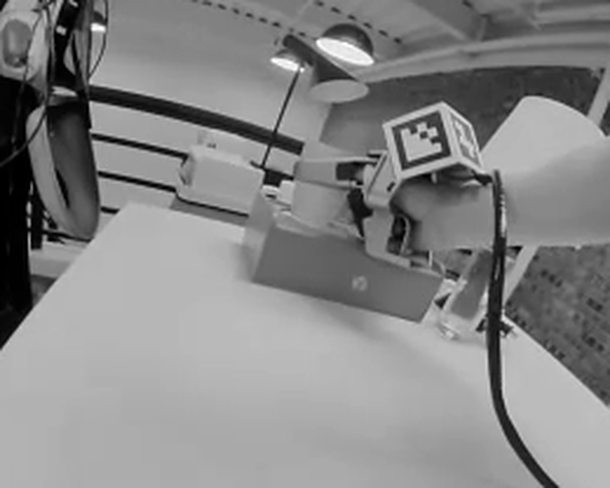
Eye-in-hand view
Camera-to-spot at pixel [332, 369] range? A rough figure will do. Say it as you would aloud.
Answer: twenty-eight centimetres
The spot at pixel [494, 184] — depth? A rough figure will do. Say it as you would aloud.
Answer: thirty-three centimetres
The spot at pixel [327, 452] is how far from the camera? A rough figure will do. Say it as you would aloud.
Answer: eighteen centimetres
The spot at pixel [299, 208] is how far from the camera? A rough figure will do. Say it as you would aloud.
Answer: forty-seven centimetres
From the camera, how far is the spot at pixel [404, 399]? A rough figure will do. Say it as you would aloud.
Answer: twenty-seven centimetres
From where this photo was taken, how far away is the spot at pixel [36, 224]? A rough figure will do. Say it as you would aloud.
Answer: one hundred fifty-eight centimetres
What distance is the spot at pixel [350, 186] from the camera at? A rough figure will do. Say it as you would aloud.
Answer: forty-one centimetres
